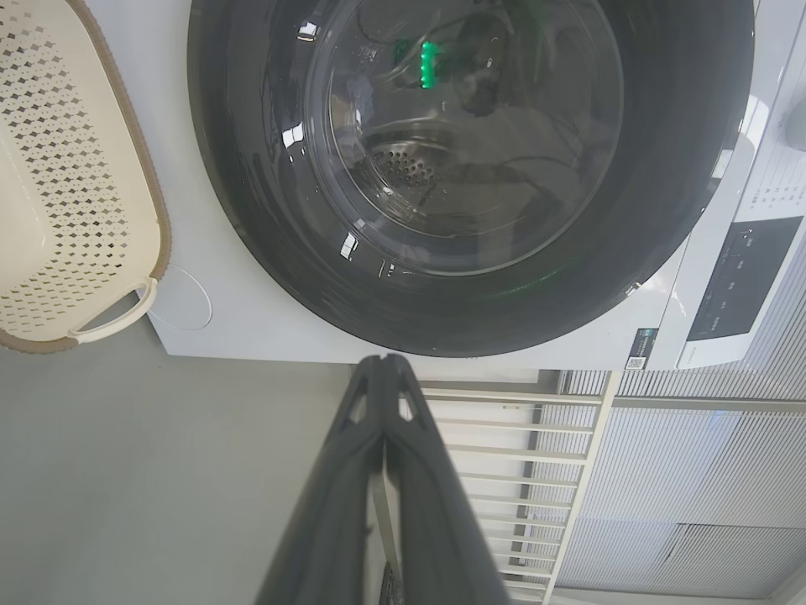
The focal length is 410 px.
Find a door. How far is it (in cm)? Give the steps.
Position in the image: (260, 211)
Opposite edges: (211, 178), (711, 178)
Size in pixels = 711 - 211 = 500 px
True size ≈ 44.6 cm
Depth = focal length × true size / size in pixels = 410 × 44.6 / 500 = 36.6 cm
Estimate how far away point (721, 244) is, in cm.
40.6
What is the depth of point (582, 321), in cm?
41.9
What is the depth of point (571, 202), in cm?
39.7
